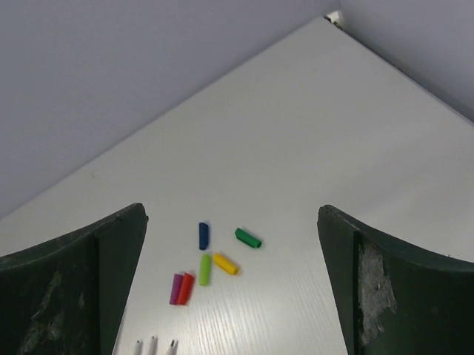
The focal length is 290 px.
Prompt: If the gripper's fingertips can travel only 20 cm, is the yellow cap located at 221,260 out of reach? Return a boolean.
Response: True

Prompt: If the goal is alignment with the purple cap located at 178,277, is the correct sideways move for the gripper right or left?
Response: Left

